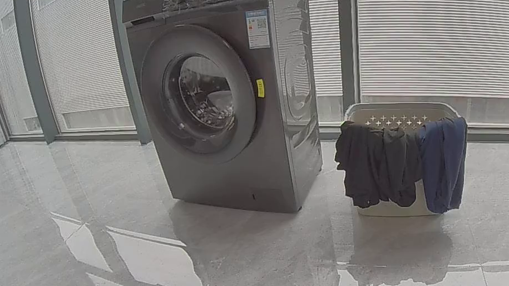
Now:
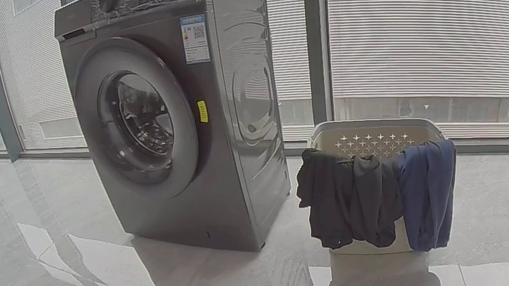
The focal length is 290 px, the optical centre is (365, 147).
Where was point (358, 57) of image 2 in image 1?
[383, 55]
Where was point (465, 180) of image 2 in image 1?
[478, 162]
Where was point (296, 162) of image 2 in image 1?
[328, 143]
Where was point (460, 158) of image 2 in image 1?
[473, 143]
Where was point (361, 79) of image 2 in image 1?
[386, 77]
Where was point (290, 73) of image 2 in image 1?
[319, 68]
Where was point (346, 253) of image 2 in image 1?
[372, 215]
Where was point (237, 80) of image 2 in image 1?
[287, 65]
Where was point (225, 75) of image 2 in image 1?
[280, 59]
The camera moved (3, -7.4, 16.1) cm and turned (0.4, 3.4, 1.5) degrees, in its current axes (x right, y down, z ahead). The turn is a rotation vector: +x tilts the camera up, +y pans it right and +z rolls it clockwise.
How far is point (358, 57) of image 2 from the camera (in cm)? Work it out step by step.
Same point in image 1: (383, 55)
Lens distortion: small
Without the rotation = (383, 55) rotated by (-0.4, -3.4, -1.5) degrees = (363, 57)
Shift in x = 363 - 358 = 5 px, too small to triangulate
Depth by eye ≈ 136.5 cm
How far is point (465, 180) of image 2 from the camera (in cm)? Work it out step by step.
Same point in image 1: (478, 162)
Lens distortion: small
Without the rotation = (478, 162) rotated by (-0.4, -3.4, -1.5) degrees = (459, 161)
Shift in y = 161 - 180 = -19 px
Pixels from centre = 161 - 147 = 14 px
Depth = (focal length · move down - pixels from centre · move ahead) / shift = (290 · (-7.4) - 14 · 16.1) / (-19) = (-2146 - 225.4) / (-19) = -2371.4 / (-19) = 124.8 cm
